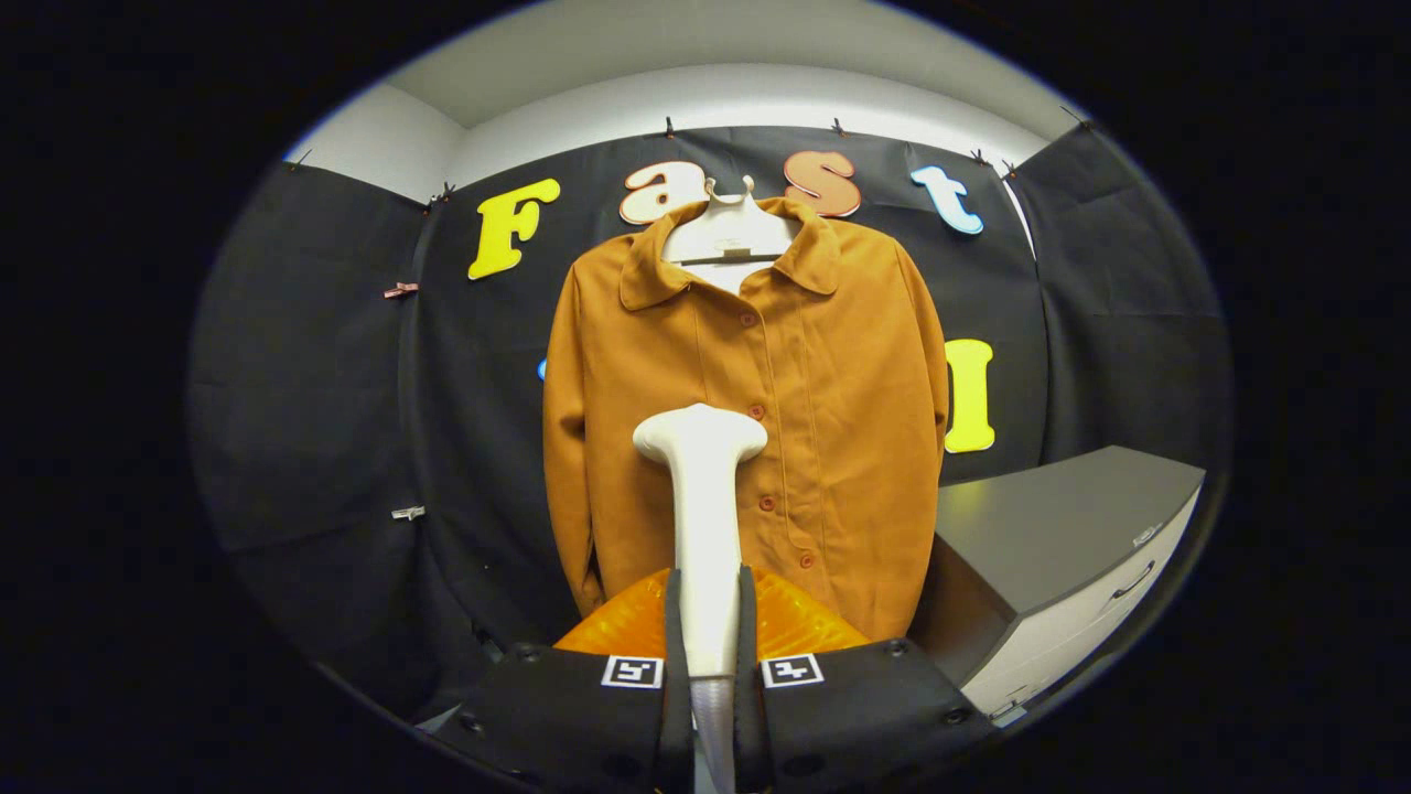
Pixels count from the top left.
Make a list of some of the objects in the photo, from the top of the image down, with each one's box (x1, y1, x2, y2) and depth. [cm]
yellow letter: [620, 161, 708, 225]; 71.6 cm
blue letter: [911, 165, 983, 235]; 65.3 cm
white mannequin: [661, 175, 801, 294]; 34.8 cm
yellow letter: [467, 179, 560, 280]; 72.3 cm
orange button-up shirt: [543, 197, 949, 641]; 32.4 cm
yellow letter: [945, 339, 995, 453]; 73.5 cm

